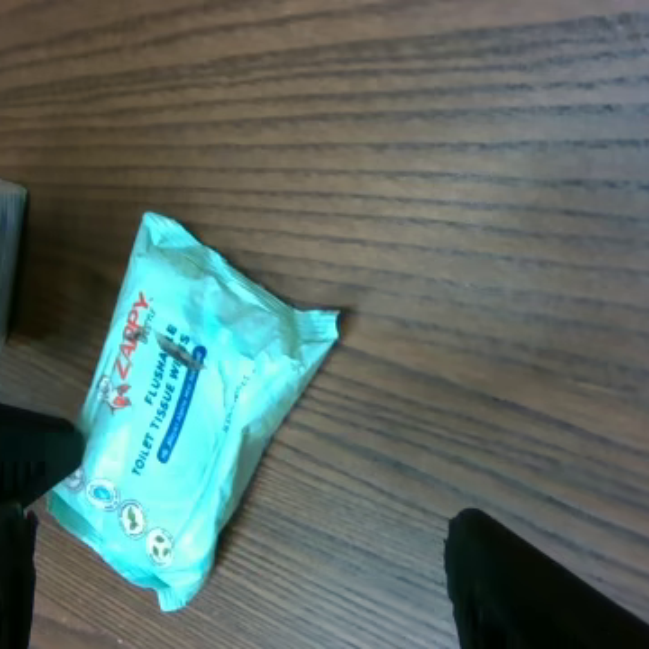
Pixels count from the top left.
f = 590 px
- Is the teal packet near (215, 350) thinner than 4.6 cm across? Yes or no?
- no
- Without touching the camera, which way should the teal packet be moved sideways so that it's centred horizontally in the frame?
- right
